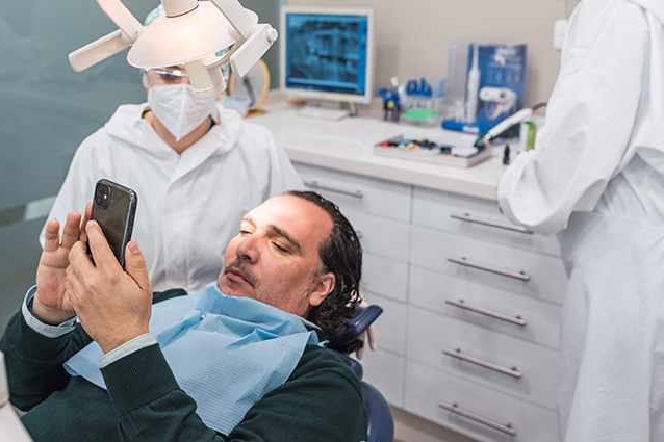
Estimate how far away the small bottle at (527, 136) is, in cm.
215.2
